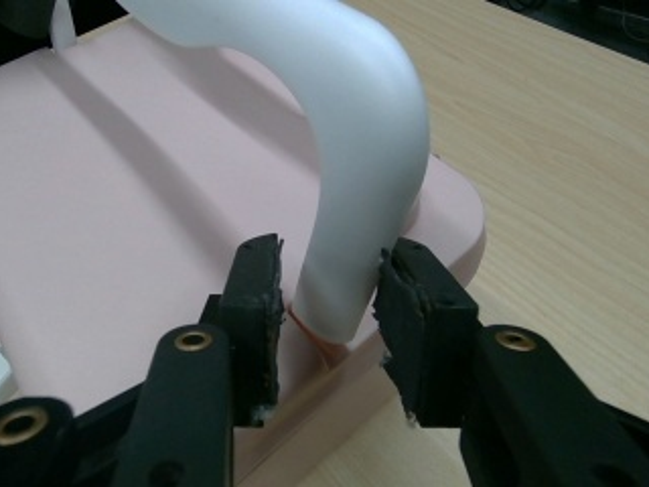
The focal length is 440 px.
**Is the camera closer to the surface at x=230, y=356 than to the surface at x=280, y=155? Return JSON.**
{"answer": true}

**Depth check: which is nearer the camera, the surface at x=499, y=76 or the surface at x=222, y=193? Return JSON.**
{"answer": "surface at x=222, y=193"}

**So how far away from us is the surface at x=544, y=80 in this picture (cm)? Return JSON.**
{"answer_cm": 42.9}

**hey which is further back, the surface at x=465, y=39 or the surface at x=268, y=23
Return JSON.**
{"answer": "surface at x=465, y=39"}

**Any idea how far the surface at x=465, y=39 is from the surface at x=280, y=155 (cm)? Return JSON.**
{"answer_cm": 37.8}

